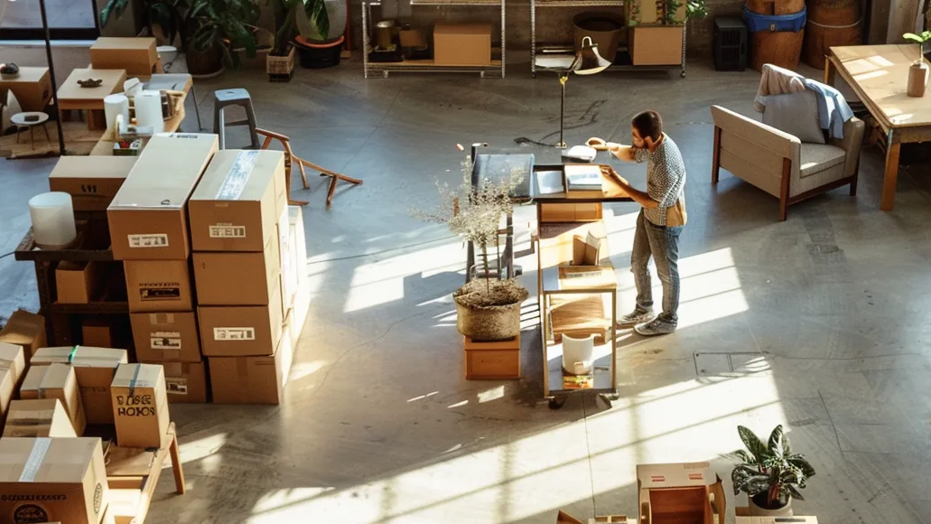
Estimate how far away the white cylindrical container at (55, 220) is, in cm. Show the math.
Opposite edges: (52, 191), (52, 248)
Real span ~ 30.8 cm
Span in pixels = 248 - 191 = 57 px
Focal length ~ 1300 px
Distance from the camera = focal length * real span / span in pixels = 1300 * 30.8 / 57 = 702.5 cm
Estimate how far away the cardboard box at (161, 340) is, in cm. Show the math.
Opposite edges: (132, 336), (199, 337)
Real span ~ 36.2 cm
Span in pixels = sqrt((199 - 132)**2 + (337 - 336)**2) = 67 px
Distance from the camera = focal length * real span / span in pixels = 1300 * 36.2 / 67 = 702.4 cm
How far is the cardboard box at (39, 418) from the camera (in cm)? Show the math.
Opposite edges: (1, 434), (77, 434)
Real span ~ 33.7 cm
Span in pixels = 77 - 1 = 76 px
Distance from the camera = focal length * real span / span in pixels = 1300 * 33.7 / 76 = 576.4 cm
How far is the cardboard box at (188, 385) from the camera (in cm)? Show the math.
Opposite edges: (165, 382), (207, 382)
Real span ~ 23.2 cm
Span in pixels = 207 - 165 = 42 px
Distance from the camera = focal length * real span / span in pixels = 1300 * 23.2 / 42 = 718.1 cm
